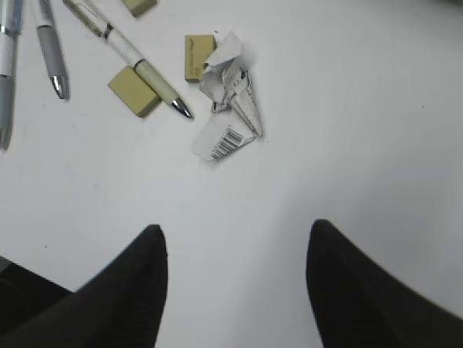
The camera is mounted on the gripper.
pointing at the waste paper at (x=228, y=98): required horizontal and vertical move
Round it.
left by 0.00 metres and up by 0.01 metres
How far must the end effector move forward until its tips are level with the waste paper at (x=228, y=98)? Round it.
0.16 metres
